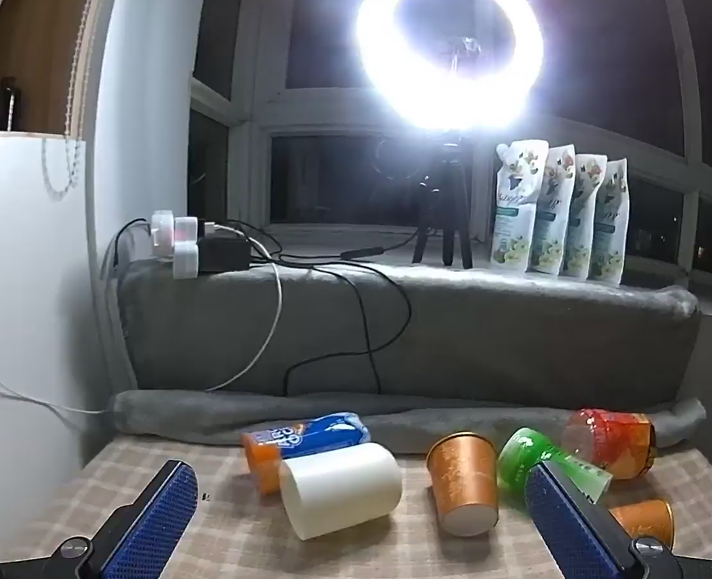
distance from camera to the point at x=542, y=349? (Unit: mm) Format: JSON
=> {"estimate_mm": 452}
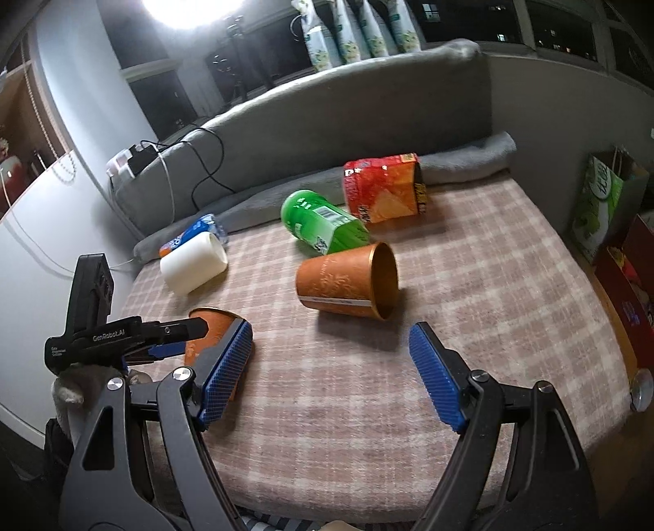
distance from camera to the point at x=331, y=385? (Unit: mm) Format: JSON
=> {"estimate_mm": 205}
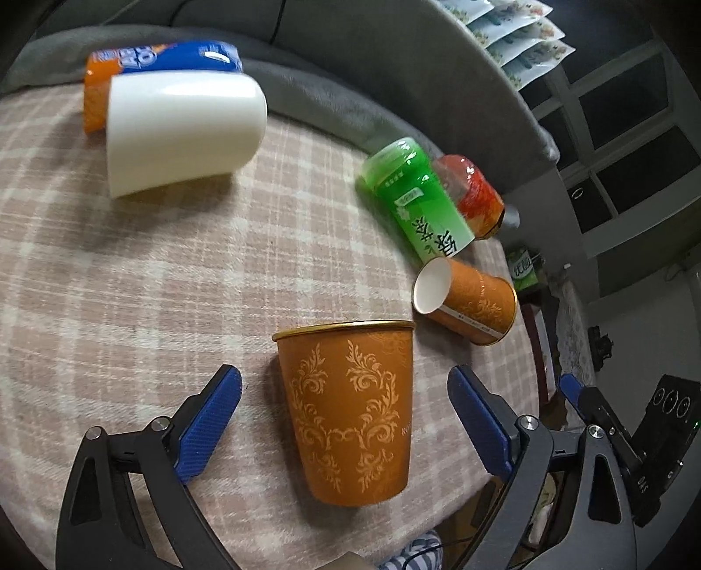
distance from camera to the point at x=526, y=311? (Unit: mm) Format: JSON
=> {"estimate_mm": 670}
